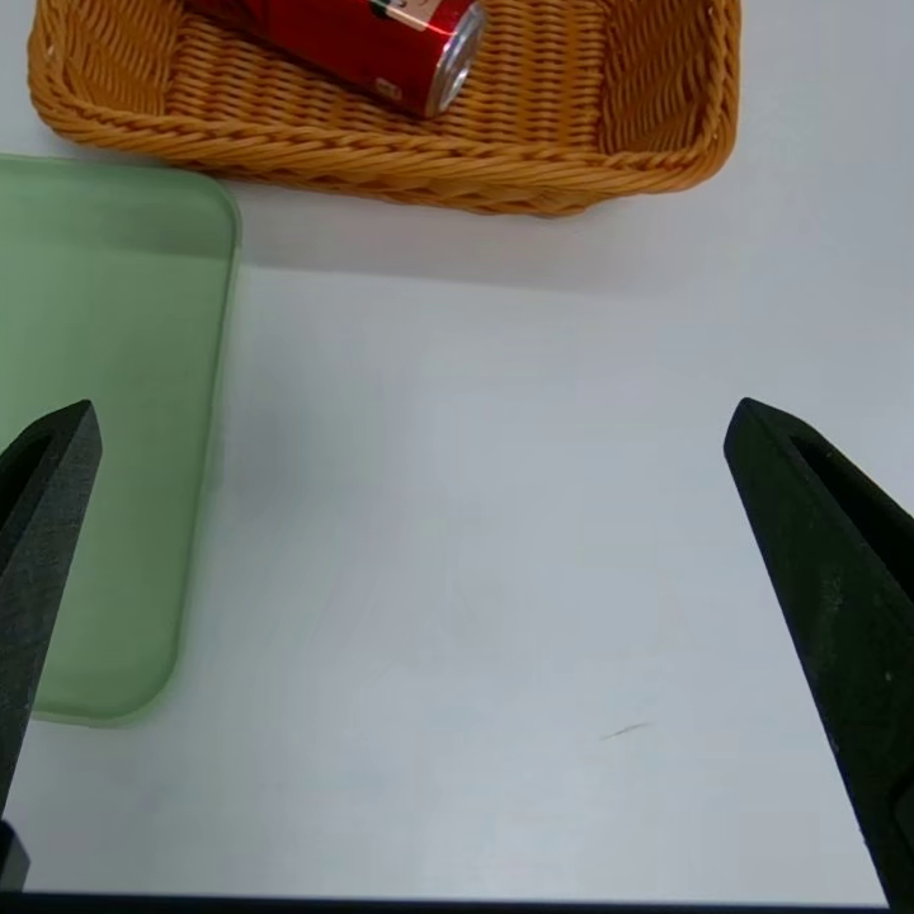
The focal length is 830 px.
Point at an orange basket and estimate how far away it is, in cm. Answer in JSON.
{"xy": [408, 160], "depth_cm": 33.2}
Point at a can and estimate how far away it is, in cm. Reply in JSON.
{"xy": [358, 37], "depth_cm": 38.6}
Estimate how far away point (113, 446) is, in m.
0.392
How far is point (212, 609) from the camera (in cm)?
37.5
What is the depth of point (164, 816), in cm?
35.5
